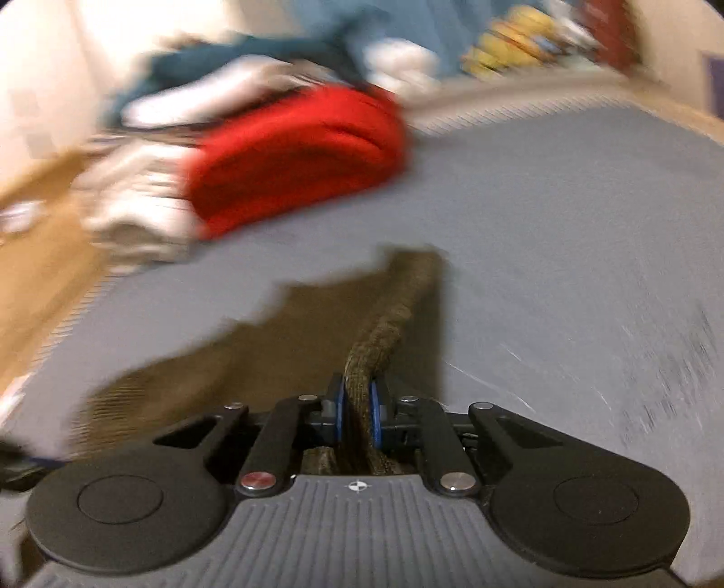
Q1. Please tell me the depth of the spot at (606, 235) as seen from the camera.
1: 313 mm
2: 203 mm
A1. 1

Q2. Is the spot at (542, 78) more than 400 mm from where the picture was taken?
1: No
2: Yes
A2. 2

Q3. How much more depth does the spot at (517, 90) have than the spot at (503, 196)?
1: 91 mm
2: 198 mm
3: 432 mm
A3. 3

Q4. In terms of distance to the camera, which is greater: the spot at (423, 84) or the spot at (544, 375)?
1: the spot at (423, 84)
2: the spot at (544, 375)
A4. 1

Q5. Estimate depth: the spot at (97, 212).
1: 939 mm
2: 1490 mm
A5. 1

